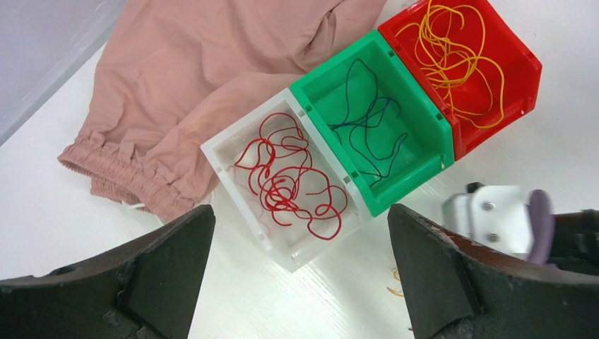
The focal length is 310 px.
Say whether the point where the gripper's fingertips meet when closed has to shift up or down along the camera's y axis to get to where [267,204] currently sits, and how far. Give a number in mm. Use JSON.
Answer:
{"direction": "down", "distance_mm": 25}

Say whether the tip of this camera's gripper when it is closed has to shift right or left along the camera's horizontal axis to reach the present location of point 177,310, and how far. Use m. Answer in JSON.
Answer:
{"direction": "left", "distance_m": 0.042}

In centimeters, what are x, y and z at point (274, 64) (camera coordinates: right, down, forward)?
(-4.0, -14.1, 40.6)

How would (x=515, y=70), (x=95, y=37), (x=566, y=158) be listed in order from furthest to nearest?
(x=95, y=37)
(x=566, y=158)
(x=515, y=70)

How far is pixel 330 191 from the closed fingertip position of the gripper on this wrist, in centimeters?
25.7

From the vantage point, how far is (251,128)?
0.363 m

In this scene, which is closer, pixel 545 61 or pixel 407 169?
pixel 407 169

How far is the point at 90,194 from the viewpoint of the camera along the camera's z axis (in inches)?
16.86

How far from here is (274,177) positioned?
1.341 ft

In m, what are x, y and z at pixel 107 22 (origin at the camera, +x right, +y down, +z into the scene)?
(-0.296, -0.222, 0.452)

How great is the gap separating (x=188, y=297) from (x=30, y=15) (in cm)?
46.6

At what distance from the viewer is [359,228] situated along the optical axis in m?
0.401

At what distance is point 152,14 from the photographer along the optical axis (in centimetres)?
42.1

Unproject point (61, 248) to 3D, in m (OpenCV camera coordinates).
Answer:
(-0.339, 0.110, 0.422)

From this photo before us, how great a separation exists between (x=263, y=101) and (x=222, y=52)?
10.3 cm

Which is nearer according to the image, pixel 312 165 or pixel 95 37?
pixel 312 165

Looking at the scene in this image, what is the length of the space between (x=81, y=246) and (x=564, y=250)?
21.30 inches

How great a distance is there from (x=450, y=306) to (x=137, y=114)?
0.441 metres

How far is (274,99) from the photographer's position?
1.132 ft

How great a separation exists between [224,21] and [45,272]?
1.400 feet

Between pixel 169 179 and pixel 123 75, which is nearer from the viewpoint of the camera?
pixel 169 179

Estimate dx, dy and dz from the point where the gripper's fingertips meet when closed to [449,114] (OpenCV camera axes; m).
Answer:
(0.160, -0.079, 0.180)

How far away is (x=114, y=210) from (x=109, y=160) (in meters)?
0.081

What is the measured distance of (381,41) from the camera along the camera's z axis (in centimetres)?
34.4

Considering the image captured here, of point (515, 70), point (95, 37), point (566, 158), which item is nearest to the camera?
point (515, 70)

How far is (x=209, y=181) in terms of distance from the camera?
37.9 cm

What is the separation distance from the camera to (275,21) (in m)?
0.410
